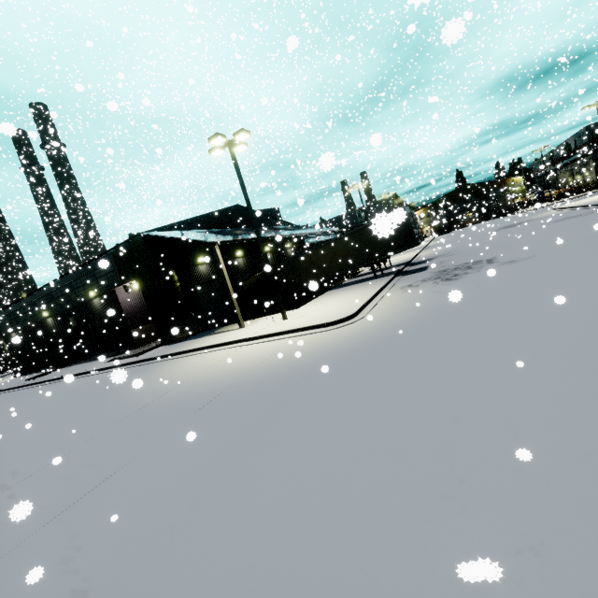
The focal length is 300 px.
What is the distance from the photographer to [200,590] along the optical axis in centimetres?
302

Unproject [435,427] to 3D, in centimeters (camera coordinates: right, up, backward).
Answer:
(199, -186, -434)

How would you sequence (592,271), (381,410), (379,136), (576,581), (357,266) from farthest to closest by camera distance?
(357,266) → (592,271) → (381,410) → (379,136) → (576,581)

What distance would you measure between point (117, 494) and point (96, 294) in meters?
23.8

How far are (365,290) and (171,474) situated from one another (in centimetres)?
1489

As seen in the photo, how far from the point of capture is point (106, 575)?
3.56 m

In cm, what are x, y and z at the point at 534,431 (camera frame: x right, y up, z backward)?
(292, -163, -370)

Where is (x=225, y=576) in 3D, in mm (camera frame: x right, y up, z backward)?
(-755, -2852, -3078)

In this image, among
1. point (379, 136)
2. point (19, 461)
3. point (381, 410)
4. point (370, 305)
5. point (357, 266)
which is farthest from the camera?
point (357, 266)

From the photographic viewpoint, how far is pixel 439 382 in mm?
5535

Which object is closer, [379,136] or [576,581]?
[576,581]

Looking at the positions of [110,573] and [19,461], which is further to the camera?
[19,461]

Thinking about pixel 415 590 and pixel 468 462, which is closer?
pixel 415 590

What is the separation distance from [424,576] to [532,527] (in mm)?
1062

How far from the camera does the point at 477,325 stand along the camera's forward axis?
7.72 m

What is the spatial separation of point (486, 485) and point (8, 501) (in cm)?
878

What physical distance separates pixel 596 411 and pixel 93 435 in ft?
35.6

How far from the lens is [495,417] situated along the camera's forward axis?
13.6 ft

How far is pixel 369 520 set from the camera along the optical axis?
10.5 feet

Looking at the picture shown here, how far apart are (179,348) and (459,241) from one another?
105 ft

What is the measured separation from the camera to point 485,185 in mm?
73812

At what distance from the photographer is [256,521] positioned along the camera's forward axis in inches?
143

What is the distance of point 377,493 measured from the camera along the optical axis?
138 inches
